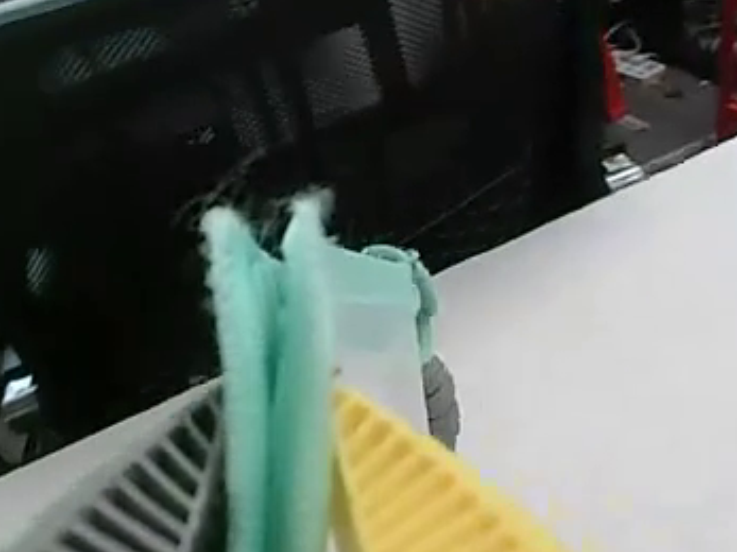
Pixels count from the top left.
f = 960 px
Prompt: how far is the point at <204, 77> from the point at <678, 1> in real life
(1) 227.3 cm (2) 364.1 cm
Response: 1

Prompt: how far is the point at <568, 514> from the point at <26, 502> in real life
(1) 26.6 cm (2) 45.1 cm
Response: 1

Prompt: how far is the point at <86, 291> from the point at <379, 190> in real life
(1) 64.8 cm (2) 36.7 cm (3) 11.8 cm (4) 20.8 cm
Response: 4

